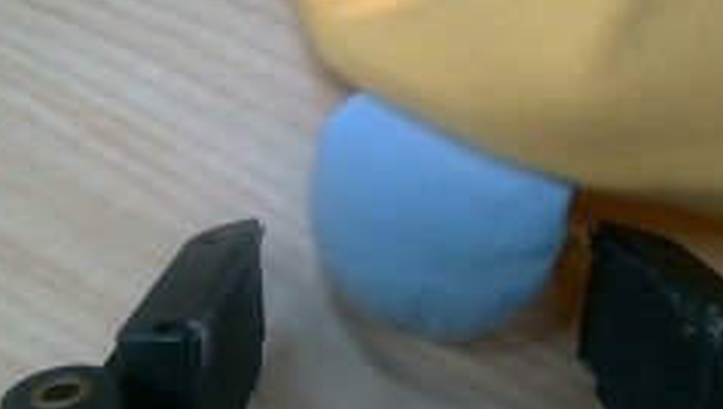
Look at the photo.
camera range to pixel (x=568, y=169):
89 millimeters
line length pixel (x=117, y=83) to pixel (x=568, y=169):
97 millimeters
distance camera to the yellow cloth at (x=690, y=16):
77 millimeters
